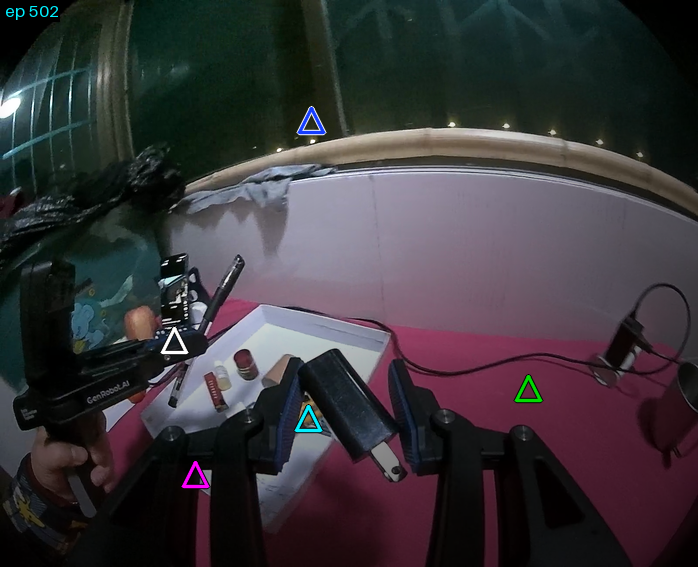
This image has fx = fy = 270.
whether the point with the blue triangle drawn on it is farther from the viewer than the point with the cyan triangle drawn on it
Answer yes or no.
yes
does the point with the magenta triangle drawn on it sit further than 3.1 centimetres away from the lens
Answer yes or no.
yes
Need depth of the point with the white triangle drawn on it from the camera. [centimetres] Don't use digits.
seventeen centimetres
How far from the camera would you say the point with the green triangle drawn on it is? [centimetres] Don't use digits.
twenty-eight centimetres
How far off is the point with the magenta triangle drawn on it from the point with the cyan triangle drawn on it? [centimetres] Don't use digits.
twenty-five centimetres
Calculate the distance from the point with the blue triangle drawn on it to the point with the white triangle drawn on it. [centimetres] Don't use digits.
forty-five centimetres
